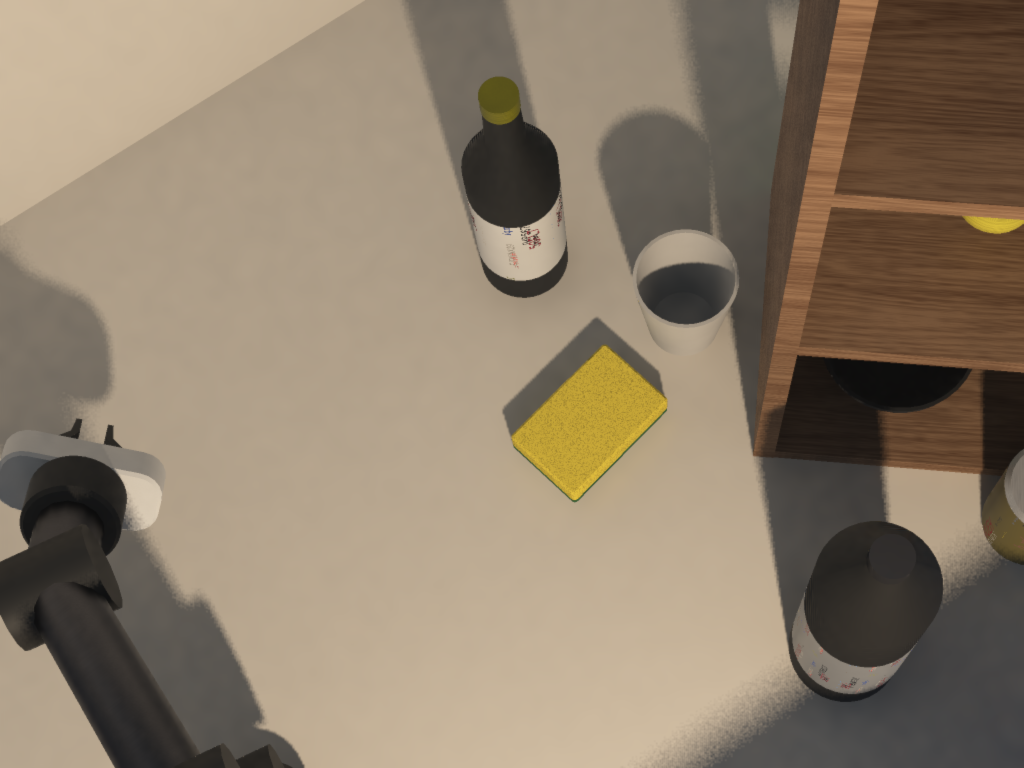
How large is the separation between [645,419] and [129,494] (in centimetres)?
42.3

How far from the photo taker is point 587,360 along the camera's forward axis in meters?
1.544

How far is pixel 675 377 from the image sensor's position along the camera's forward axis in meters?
1.560

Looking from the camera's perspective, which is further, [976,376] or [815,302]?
[976,376]

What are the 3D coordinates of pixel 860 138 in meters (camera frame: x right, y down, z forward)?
(0.199, -0.140, 1.049)

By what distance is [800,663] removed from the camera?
4.695ft

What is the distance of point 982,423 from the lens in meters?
1.511

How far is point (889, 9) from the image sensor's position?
1075 millimetres

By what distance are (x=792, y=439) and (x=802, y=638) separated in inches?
8.03

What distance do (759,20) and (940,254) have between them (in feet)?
1.473

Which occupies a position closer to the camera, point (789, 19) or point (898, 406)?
point (898, 406)

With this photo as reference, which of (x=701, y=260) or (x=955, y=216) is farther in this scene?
(x=701, y=260)

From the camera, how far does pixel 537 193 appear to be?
1.414 meters

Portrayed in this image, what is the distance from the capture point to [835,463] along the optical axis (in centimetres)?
152.6

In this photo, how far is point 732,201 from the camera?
1.609 m

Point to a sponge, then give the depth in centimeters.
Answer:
(589,423), 152.4 centimeters

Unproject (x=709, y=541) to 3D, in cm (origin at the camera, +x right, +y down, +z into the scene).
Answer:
(16.3, 13.0, 151.2)

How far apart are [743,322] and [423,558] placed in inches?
13.35
